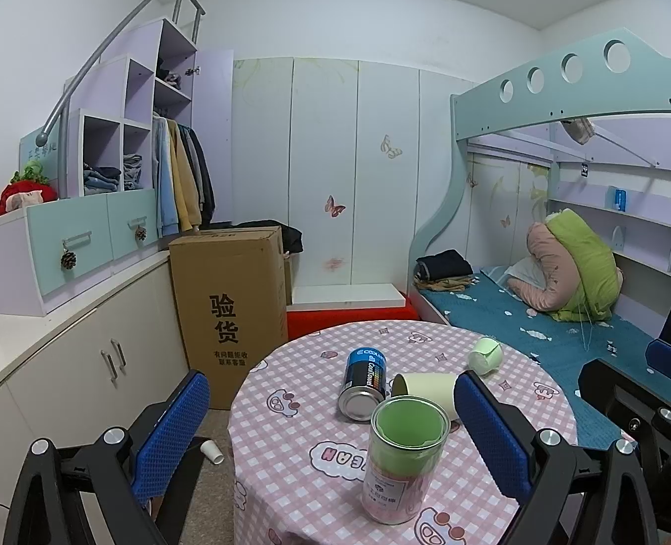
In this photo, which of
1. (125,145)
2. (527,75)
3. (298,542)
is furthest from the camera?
(125,145)

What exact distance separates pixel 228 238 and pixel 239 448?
0.936 meters

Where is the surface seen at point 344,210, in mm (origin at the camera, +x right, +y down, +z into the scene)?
(54, -380, 1863)

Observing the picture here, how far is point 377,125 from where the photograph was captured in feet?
5.671

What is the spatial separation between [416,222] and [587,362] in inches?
52.16

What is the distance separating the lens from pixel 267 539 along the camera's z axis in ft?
0.834

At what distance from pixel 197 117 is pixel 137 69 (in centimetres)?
62.0

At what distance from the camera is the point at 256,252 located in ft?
3.746

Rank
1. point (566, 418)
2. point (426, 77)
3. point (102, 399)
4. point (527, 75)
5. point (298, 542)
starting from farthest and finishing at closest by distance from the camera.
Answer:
1. point (426, 77)
2. point (527, 75)
3. point (102, 399)
4. point (566, 418)
5. point (298, 542)

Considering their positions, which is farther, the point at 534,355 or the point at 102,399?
the point at 534,355

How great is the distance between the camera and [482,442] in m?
0.081

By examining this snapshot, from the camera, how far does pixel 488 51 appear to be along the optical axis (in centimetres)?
159.3

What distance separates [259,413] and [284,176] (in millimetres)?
1580

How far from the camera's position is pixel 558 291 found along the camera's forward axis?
1.302 metres

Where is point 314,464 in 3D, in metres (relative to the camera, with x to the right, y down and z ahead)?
(-0.024, 0.235, 0.325)

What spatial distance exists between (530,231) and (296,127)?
1554 mm

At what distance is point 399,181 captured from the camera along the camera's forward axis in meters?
1.837

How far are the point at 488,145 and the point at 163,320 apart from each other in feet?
6.937

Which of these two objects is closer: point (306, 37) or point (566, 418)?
point (566, 418)

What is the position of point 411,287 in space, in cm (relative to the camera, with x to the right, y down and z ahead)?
(49.2, 9.6, 195.7)

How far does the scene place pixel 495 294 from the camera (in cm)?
167.6

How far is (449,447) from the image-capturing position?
0.341 metres

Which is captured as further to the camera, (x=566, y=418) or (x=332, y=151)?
(x=332, y=151)
